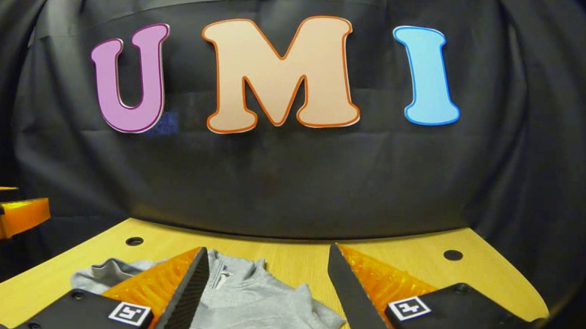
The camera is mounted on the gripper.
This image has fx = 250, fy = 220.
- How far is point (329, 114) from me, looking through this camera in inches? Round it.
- 21 in
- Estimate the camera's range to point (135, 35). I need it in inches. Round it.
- 17 in
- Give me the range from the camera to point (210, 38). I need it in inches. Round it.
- 19 in
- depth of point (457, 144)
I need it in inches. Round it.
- 20 in
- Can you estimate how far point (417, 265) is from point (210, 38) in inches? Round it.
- 31 in
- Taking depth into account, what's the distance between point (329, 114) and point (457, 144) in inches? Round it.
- 13 in
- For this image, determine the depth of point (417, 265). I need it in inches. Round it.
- 19 in
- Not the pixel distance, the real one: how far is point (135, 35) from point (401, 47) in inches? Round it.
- 27 in
